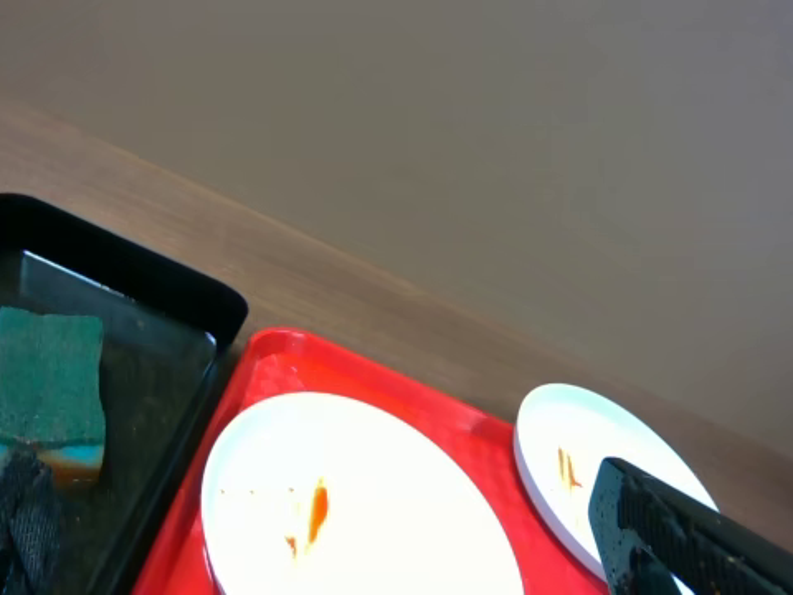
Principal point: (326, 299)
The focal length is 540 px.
What is the camera-relative position of the sponge, in cm, with the axes x right, y up, z backward? -> (-13.2, -5.3, -25.0)
